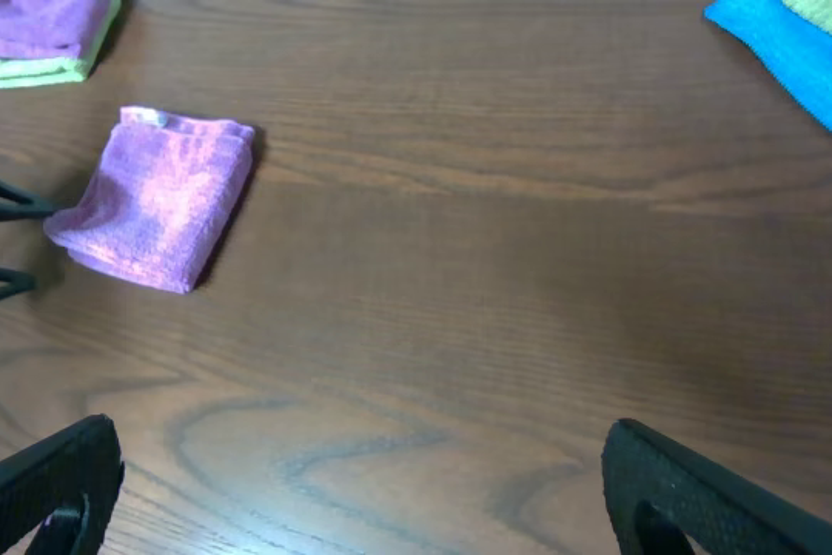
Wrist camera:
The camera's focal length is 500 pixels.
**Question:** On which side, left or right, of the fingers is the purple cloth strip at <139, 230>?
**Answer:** Left

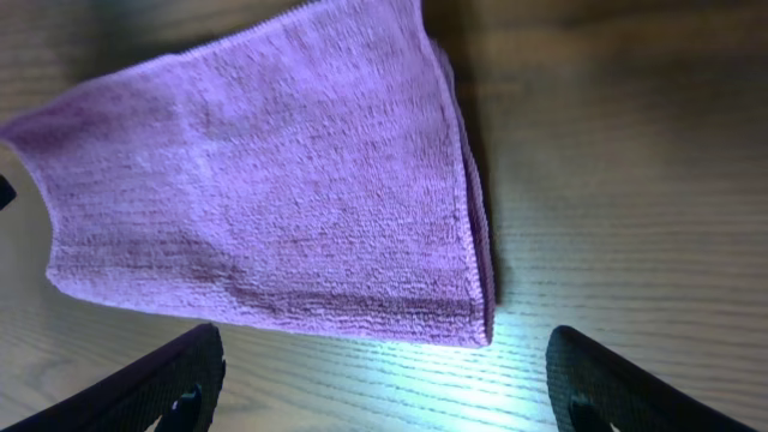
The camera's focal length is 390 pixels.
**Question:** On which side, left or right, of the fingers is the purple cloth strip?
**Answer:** Left

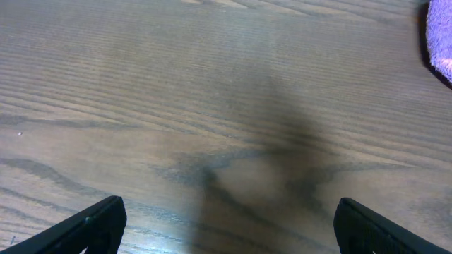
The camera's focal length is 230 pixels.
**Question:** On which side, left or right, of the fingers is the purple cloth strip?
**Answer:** Right

